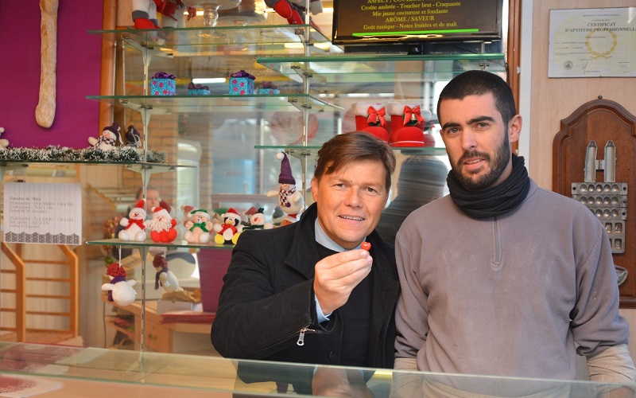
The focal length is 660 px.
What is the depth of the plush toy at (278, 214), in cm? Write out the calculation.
Endpoints: (278, 206), (277, 226)
Real size ≈ 9.8 cm
Size in pixels = √((278 - 277)² + (226 - 206)²) = 20 px
Depth = focal length · real size / size in pixels = 660 · 9.8 / 20 = 323.4 cm
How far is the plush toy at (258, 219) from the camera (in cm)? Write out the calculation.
Endpoints: (243, 227), (273, 227)
Real size ≈ 14.6 cm
Size in pixels = 273 - 243 = 30 px
Depth = focal length · real size / size in pixels = 660 · 14.6 / 30 = 321.2 cm
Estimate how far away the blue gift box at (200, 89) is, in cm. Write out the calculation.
Endpoints: (187, 88), (209, 88)
Real size ≈ 11.0 cm
Size in pixels = 209 - 187 = 22 px
Depth = focal length · real size / size in pixels = 660 · 11.0 / 22 = 330.0 cm
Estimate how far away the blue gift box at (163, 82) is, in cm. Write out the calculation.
Endpoints: (150, 83), (176, 83)
Real size ≈ 13.2 cm
Size in pixels = 176 - 150 = 26 px
Depth = focal length · real size / size in pixels = 660 · 13.2 / 26 = 335.1 cm
